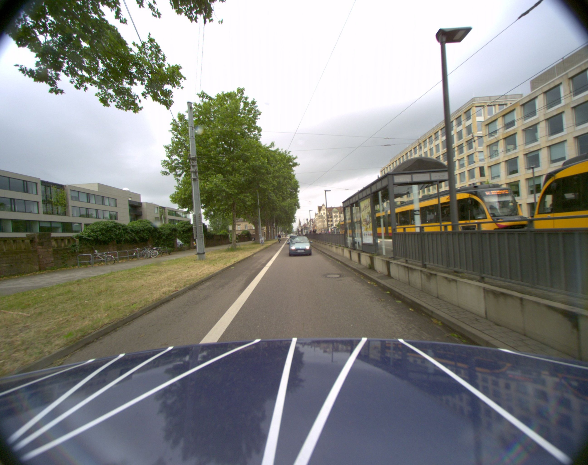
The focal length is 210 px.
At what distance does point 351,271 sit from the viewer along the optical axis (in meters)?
8.40

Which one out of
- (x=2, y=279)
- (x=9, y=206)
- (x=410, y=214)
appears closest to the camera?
(x=2, y=279)

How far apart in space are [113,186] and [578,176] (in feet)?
289

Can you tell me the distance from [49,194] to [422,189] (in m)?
66.3

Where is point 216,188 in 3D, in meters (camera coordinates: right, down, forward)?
(-6.66, -3.87, 17.42)

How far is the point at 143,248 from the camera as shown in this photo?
69.2 feet

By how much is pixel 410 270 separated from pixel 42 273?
19.5m

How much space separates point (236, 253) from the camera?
755 inches

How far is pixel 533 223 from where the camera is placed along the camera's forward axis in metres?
9.49

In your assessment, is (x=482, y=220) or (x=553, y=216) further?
(x=482, y=220)

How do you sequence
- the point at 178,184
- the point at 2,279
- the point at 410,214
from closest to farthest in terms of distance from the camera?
1. the point at 2,279
2. the point at 178,184
3. the point at 410,214

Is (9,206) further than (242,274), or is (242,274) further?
(9,206)

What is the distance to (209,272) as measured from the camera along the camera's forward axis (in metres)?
9.35

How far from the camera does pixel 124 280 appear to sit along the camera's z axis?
8.75m

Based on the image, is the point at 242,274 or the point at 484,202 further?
the point at 484,202

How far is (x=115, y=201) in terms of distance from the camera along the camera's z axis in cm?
5949

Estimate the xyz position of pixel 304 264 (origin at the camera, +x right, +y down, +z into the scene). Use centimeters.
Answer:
(47, 159, 1106)

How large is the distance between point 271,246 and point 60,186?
5204 centimetres

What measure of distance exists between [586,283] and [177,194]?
20.8 meters

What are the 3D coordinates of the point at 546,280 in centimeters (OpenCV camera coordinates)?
(290, 52, 238)

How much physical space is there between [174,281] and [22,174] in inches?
2247

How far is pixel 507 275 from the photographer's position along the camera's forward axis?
9.24 feet

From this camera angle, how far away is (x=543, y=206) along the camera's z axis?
9101 mm
